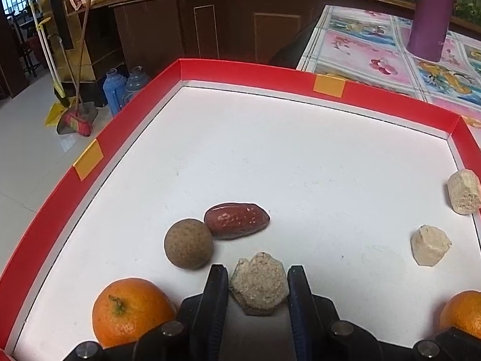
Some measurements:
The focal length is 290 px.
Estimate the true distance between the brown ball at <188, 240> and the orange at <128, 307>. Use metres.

0.041m

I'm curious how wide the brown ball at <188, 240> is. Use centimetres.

2.2cm

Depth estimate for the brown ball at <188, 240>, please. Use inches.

4.8in

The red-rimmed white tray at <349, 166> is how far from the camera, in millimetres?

184mm

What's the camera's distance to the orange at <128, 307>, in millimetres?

89mm

